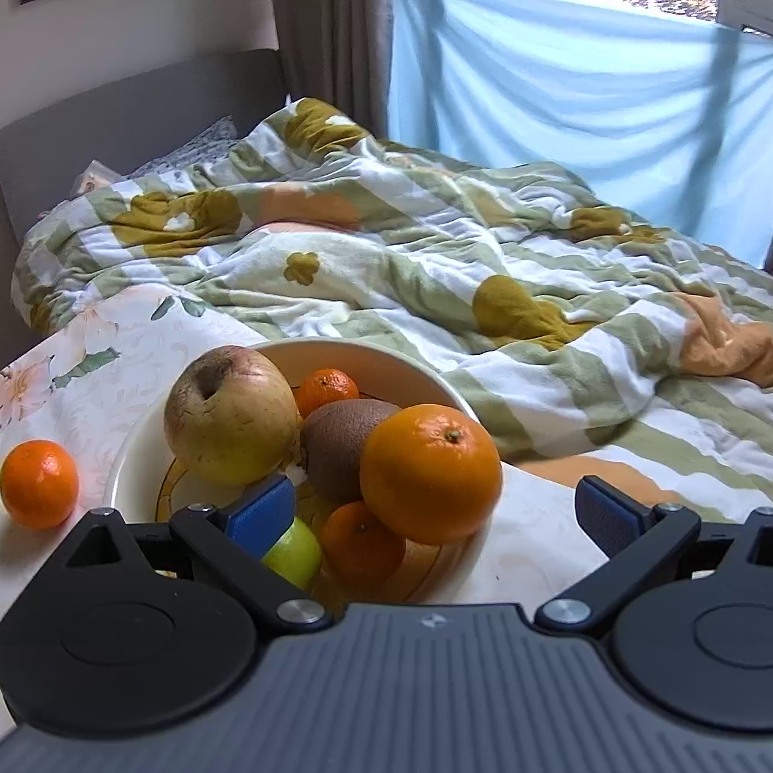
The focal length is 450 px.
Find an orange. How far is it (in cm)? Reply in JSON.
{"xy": [430, 475], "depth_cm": 16.1}
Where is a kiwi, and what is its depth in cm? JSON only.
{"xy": [335, 431], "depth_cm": 20.5}
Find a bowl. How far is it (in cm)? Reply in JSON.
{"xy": [150, 486], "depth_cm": 20.7}
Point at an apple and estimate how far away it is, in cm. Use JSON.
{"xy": [231, 417], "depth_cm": 18.8}
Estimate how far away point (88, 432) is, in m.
0.25
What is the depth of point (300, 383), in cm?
27.2
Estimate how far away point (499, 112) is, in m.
1.25
